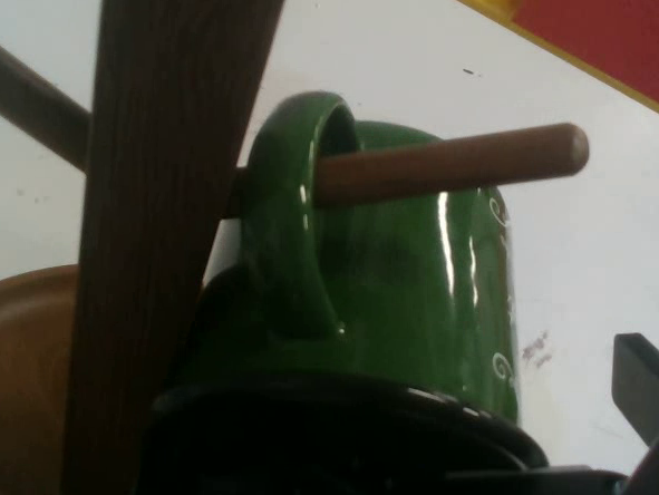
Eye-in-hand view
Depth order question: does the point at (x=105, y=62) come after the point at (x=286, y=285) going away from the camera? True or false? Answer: false
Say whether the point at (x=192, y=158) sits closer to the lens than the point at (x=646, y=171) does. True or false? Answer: true
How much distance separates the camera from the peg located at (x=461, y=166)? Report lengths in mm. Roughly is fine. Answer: approx. 118 mm
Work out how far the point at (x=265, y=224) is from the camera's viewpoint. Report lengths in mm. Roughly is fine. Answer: approx. 121 mm
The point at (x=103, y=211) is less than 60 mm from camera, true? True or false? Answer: false
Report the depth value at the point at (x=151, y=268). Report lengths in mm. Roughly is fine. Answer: approx. 127 mm
